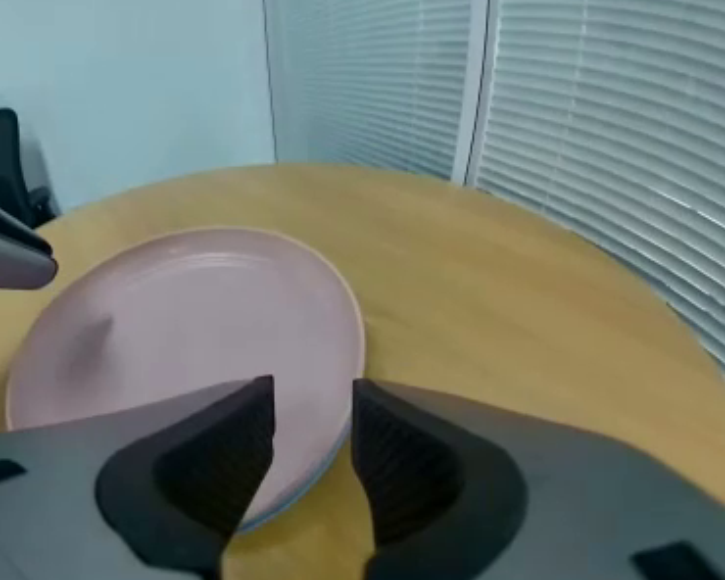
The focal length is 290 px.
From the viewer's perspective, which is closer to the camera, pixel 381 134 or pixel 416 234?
pixel 416 234

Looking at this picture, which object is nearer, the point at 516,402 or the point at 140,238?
the point at 516,402

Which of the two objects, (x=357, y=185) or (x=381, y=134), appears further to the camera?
(x=381, y=134)

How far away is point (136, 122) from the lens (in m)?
1.05

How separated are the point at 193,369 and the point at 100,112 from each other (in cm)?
161.8

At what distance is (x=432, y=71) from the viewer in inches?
21.46

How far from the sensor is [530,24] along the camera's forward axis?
1.169 ft

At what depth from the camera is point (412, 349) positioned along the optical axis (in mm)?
258

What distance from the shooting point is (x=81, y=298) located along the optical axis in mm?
196

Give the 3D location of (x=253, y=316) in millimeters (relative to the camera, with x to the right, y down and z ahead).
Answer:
(-93, 25, 248)

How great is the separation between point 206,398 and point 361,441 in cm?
5.4

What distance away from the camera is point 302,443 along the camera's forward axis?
170mm

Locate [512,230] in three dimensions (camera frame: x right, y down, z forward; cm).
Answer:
(22.2, -8.0, 42.0)

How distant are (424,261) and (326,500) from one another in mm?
261

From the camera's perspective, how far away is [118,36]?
759 mm

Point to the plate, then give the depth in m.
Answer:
(169, 314), 0.236 m

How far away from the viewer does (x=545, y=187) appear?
477 mm

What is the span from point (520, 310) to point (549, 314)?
0.108 feet
